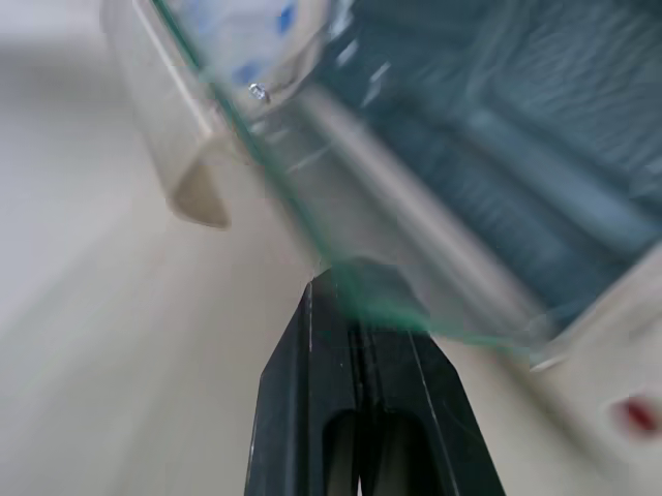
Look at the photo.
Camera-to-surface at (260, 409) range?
7 cm.
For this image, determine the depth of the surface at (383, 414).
6 cm.
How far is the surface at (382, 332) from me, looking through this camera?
6 cm.
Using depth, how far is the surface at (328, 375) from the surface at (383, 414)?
1 cm.
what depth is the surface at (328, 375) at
6 cm.
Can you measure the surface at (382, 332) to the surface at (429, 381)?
1 cm.
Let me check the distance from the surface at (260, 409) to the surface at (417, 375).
3 cm.
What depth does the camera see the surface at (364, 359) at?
6 cm.
